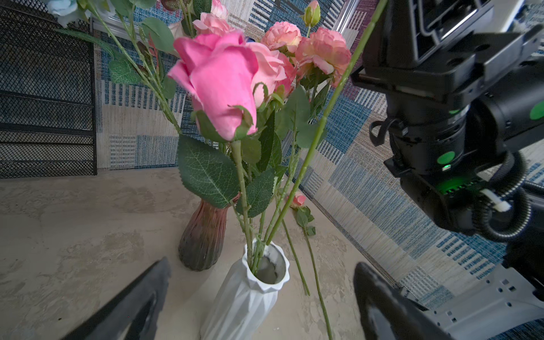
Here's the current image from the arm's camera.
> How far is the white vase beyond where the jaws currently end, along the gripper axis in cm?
8.8 centimetres
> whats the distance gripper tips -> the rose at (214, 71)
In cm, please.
9.7 centimetres
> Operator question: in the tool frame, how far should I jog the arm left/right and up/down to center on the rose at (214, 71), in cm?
left by 2.2 centimetres, then up by 8.4 centimetres
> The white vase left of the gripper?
yes
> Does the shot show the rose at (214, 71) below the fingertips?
no
